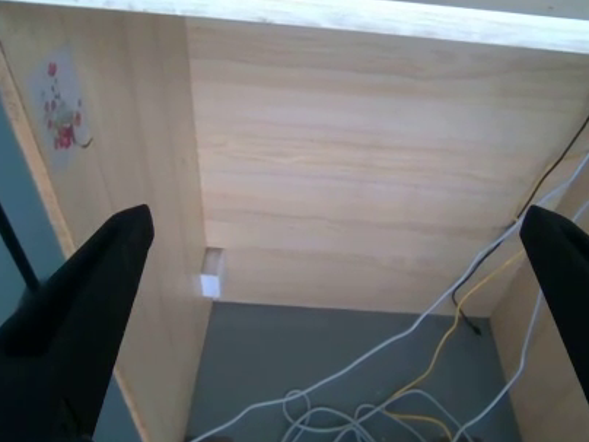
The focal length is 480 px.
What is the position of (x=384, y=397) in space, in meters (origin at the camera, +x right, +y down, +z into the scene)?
(0.208, 0.404, 1.100)

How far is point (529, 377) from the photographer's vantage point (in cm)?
105.4

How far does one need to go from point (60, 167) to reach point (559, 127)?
0.827m

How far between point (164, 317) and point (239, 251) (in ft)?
1.235

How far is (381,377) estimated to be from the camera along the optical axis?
44.59 inches

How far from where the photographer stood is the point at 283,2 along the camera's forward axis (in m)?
0.256

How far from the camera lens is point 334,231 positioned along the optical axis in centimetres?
106.5

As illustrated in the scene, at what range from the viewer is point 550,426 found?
0.966m

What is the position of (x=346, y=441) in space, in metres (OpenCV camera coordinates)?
(0.115, 0.475, 1.035)

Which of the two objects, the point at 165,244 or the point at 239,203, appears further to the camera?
the point at 239,203

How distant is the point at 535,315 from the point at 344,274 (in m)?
0.429

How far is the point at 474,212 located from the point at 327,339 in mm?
460

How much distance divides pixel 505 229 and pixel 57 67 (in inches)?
36.90

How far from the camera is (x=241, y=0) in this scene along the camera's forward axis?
256mm

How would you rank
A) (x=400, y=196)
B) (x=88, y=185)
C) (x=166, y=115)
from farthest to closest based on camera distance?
(x=400, y=196)
(x=166, y=115)
(x=88, y=185)

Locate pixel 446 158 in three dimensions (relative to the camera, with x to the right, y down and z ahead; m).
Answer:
(0.291, -0.117, 0.925)

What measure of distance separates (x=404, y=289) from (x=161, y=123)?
2.497 ft

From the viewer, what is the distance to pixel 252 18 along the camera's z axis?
26.6 cm

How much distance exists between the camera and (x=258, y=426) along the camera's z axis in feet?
3.423

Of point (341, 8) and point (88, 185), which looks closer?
point (341, 8)

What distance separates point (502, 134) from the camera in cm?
88.5

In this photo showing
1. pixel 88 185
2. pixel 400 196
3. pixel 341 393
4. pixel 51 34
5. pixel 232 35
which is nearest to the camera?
pixel 51 34
